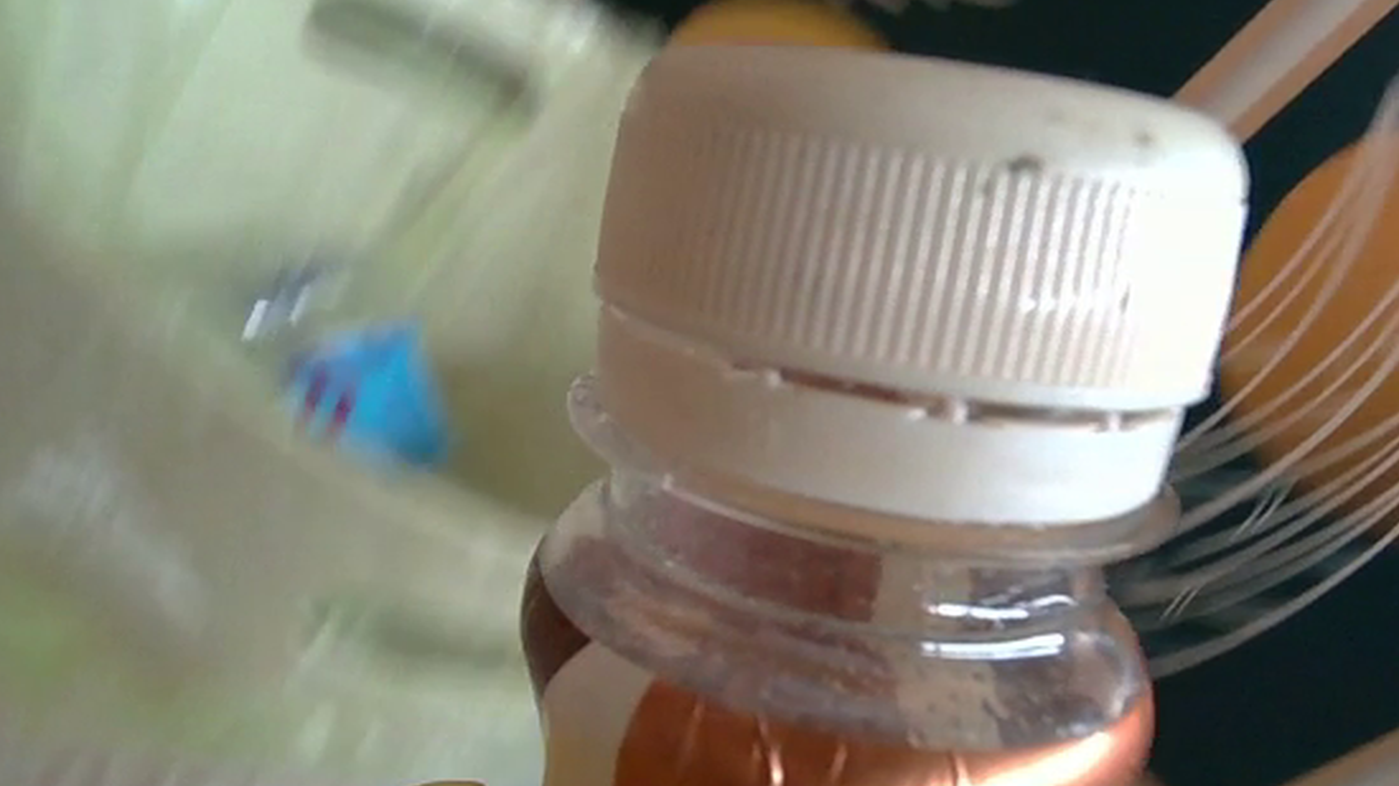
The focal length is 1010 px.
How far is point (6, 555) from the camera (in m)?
0.177
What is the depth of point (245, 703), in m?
0.206
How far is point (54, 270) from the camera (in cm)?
15.6
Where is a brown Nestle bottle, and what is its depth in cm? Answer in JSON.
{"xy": [914, 298], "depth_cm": 5.4}
